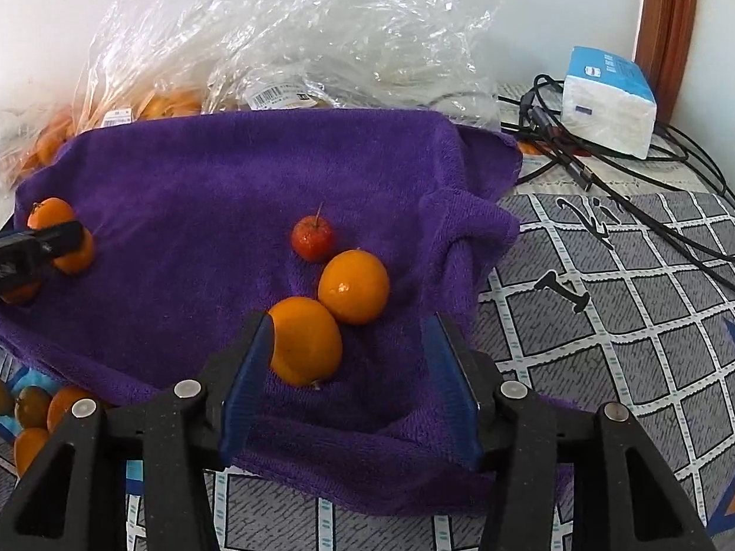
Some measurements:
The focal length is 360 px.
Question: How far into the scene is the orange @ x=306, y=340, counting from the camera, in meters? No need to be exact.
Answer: The distance from the camera to the orange @ x=306, y=340 is 0.13 m.

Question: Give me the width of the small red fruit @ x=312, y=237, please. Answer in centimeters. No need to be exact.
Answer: The span of the small red fruit @ x=312, y=237 from edge to edge is 2 cm.

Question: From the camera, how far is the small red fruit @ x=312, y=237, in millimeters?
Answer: In camera coordinates, the small red fruit @ x=312, y=237 has a depth of 179 mm.

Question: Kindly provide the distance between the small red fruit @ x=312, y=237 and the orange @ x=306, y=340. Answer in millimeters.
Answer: A string stretched from the small red fruit @ x=312, y=237 to the orange @ x=306, y=340 would measure 62 mm.

